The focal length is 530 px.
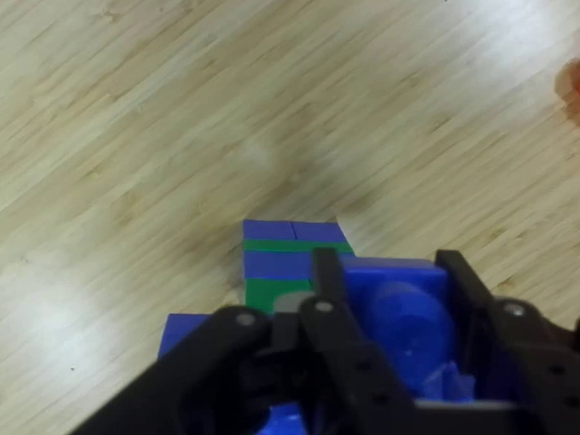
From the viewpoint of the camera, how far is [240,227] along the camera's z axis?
350 millimetres

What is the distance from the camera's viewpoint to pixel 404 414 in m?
0.084

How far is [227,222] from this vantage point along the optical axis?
1.141ft

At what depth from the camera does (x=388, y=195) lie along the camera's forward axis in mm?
351

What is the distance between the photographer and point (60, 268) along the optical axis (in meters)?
0.348

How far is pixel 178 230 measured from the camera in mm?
347

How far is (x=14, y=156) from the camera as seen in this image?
32.4cm

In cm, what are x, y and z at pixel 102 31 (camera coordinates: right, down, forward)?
(-10.7, -10.7, 30.8)

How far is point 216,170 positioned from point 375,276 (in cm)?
20.5

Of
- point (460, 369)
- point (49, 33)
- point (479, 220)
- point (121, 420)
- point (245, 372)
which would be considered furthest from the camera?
point (479, 220)

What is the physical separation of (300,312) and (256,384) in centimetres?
1.9

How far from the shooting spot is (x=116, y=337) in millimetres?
366

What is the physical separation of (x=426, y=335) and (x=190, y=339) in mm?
63

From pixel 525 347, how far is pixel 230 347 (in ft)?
0.191

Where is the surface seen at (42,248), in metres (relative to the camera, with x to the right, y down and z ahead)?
(-0.158, 0.020, 0.343)

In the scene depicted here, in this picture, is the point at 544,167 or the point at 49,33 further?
the point at 544,167

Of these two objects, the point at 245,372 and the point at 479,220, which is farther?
the point at 479,220

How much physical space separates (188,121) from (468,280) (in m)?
0.227

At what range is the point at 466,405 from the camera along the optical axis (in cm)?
9.7

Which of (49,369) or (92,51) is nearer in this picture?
(92,51)

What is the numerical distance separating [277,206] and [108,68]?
0.429 feet

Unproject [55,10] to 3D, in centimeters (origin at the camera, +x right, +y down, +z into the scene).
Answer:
(-13.2, -11.7, 30.3)

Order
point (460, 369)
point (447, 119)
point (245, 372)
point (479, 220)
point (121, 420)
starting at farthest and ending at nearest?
point (479, 220) → point (447, 119) → point (460, 369) → point (245, 372) → point (121, 420)
